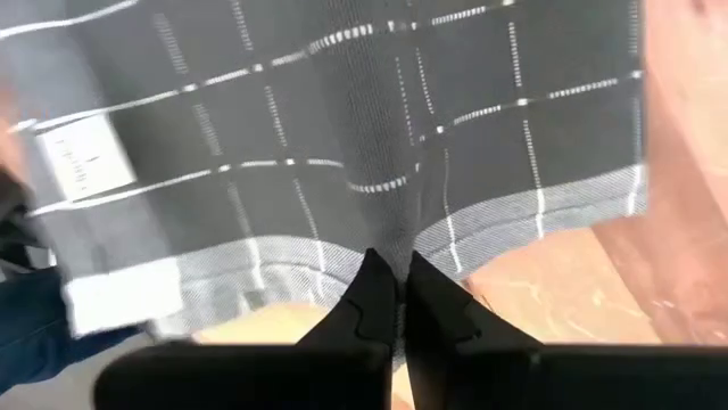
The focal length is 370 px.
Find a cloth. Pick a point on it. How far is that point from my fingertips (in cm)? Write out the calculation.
Where the fingertips would meet: pixel (398, 268), depth ≈ 10.9 cm
Cloth: pixel (276, 85), depth ≈ 13.9 cm
Forward = object depth − fingertip depth = 13.9 − 10.9 = 3.0 cm
Right of the fingertips ≈ -4.3 cm
Down from the fingertips ≈ -6.3 cm
Distance = √(forward² + right² + down²) = √(3.0² + (-4.3)² + (-6.3)²) = 8.2 cm
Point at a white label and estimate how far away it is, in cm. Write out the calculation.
Position in the image: (84, 149)
Edge pixels: (73, 123), (101, 191)
Apparent span = √((101 − 73)² + (191 − 123)²) = 74 px
True span ≈ 2.9 cm
Depth = focal length × true span ÷ apparent span = 370 × 2.9 ÷ 74 = 14.5 cm
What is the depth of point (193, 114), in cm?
14.7
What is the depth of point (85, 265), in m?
0.166
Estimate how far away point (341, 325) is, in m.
0.062
